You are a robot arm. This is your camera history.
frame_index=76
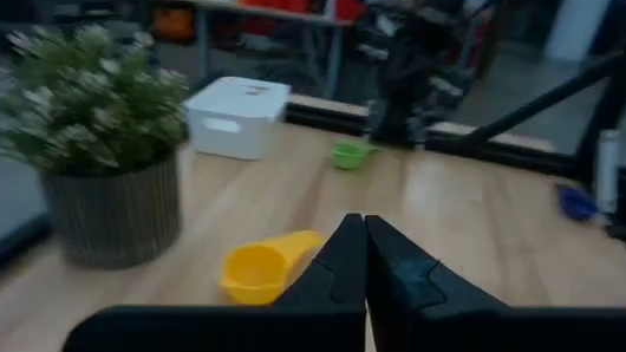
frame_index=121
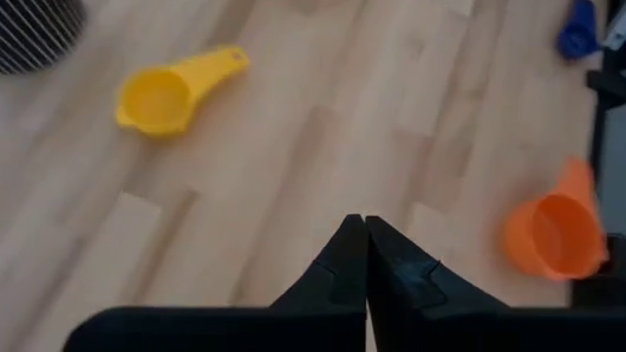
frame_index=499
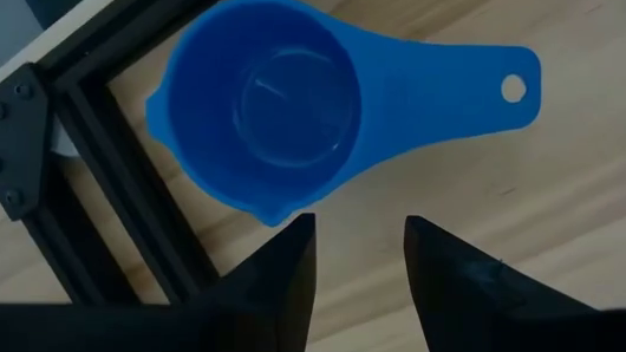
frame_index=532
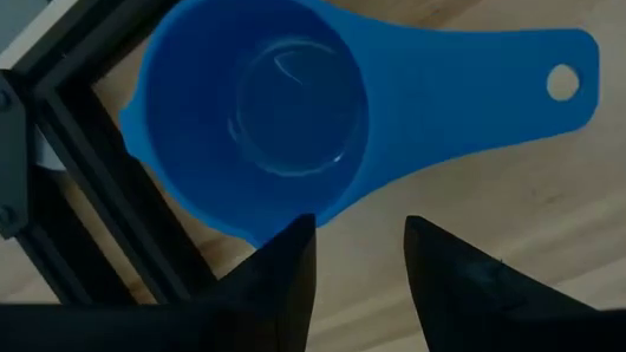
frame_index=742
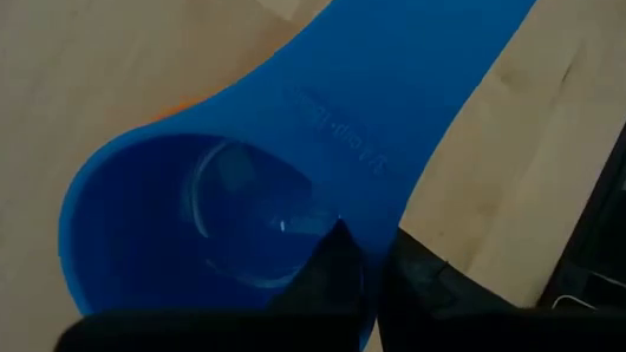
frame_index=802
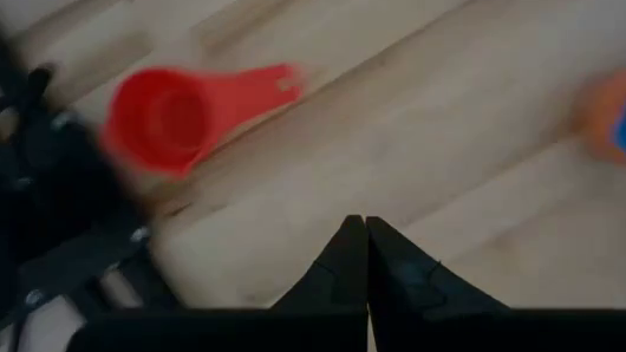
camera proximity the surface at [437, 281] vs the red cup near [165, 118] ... surface at [437, 281]
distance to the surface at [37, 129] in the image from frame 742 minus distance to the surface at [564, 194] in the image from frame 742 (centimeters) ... -6.6
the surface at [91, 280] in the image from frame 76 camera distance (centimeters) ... 40.1
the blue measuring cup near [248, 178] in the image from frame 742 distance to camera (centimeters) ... 13.4
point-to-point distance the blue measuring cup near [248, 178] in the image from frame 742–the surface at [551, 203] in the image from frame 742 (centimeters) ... 17.6
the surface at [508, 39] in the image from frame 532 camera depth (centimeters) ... 9.7
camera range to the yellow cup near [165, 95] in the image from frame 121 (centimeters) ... 38.3
